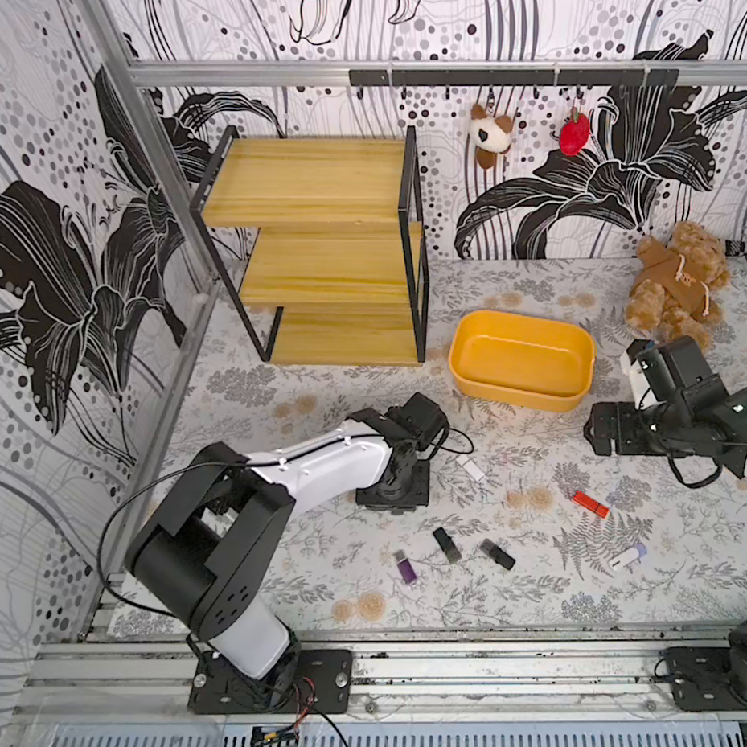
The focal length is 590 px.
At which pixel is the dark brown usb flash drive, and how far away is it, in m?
(506, 561), 0.850 m
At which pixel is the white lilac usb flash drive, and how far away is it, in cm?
(638, 552), 85.0 cm
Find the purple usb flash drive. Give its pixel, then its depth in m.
(407, 569), 0.845 m
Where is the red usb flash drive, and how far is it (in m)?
(584, 499), 0.912 m
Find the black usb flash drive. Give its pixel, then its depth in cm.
(450, 549), 85.9 cm
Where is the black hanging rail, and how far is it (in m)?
(359, 77), 0.923 m
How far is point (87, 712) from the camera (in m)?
0.742
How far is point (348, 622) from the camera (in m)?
0.801
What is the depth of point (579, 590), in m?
0.826
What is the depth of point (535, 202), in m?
1.181
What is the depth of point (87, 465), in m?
0.880
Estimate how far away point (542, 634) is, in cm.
81.2
